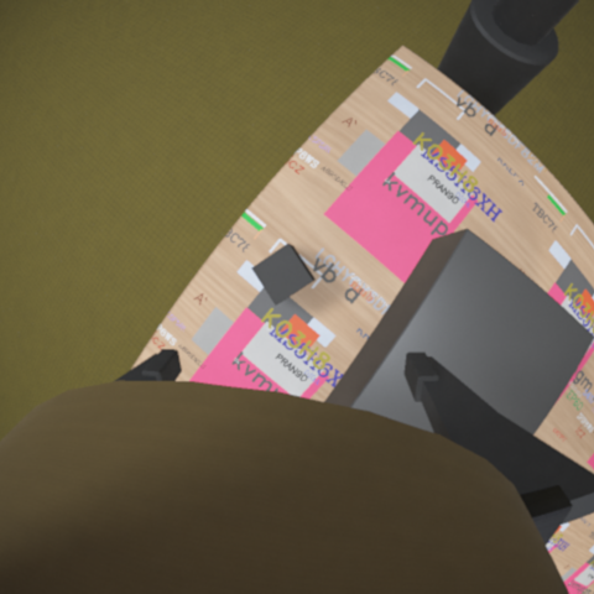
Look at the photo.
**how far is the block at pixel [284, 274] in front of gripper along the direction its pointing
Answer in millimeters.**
Approximately 116 millimeters

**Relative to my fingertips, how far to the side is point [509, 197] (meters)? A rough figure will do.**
Right 0.16 meters

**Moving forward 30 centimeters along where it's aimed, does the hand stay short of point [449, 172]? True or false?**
False

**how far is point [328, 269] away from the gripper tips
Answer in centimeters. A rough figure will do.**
Approximately 14 centimeters

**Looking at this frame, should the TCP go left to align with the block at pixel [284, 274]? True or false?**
True

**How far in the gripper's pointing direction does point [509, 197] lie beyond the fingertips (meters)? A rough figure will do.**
Approximately 0.15 meters

